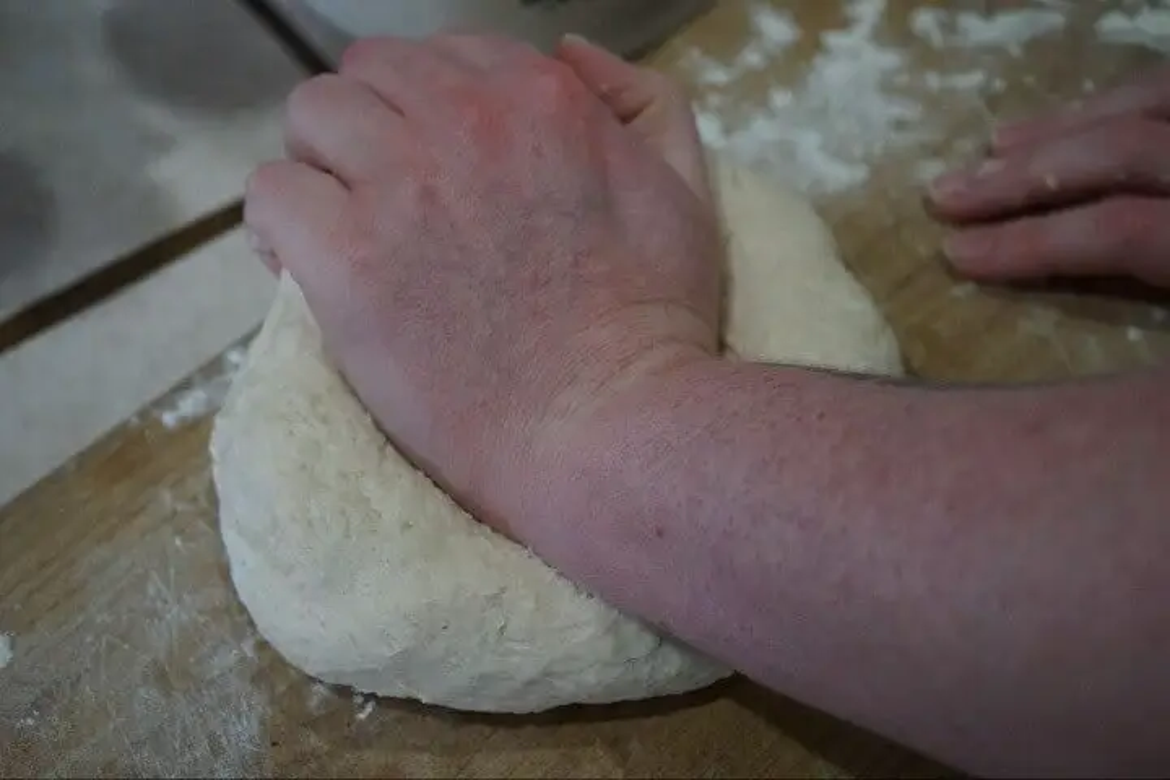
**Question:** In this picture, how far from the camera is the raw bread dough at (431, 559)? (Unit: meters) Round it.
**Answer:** ~0.51 m

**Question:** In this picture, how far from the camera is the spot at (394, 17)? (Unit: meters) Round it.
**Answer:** ~0.63 m

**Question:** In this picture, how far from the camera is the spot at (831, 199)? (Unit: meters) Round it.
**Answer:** ~0.64 m

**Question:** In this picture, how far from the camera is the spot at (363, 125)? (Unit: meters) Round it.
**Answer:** ~0.54 m

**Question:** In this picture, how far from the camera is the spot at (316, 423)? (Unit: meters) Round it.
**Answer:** ~0.53 m

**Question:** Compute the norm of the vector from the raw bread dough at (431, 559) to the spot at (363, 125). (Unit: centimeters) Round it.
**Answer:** ~13 cm

